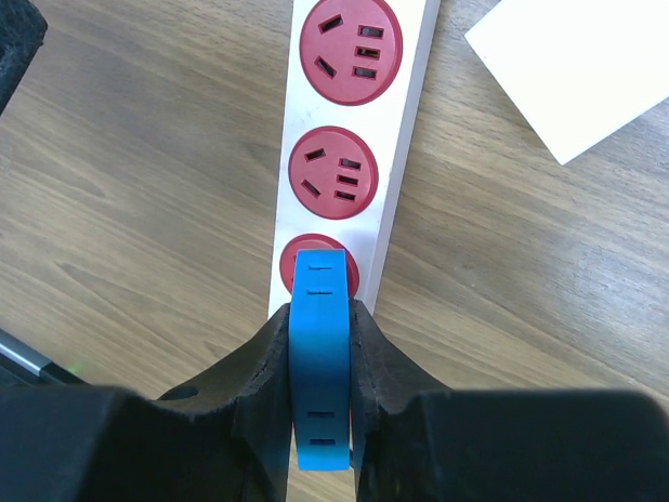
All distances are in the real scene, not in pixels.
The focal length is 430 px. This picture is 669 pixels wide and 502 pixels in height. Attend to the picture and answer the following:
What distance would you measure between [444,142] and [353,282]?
6.9cm

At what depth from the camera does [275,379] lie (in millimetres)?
87

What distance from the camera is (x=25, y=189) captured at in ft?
0.903

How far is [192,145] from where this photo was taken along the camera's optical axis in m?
0.219

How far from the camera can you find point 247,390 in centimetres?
7.7

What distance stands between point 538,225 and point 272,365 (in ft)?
0.444

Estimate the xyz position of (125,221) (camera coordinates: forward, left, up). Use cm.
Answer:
(25.6, 12.5, 1.8)

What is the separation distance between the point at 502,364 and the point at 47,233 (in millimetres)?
294

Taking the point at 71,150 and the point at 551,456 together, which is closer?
the point at 551,456

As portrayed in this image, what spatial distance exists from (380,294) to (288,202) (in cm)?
7.0

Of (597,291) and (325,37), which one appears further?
(597,291)

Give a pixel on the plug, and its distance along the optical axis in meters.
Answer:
(319, 361), 0.112 meters

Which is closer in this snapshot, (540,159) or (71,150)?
(540,159)

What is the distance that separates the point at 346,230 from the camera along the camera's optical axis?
0.175 meters

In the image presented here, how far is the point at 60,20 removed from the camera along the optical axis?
0.710 ft

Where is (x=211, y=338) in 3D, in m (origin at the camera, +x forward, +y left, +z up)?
(0.271, 0.078, -0.055)

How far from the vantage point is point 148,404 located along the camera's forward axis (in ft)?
0.123

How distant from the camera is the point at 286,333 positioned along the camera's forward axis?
0.113 meters
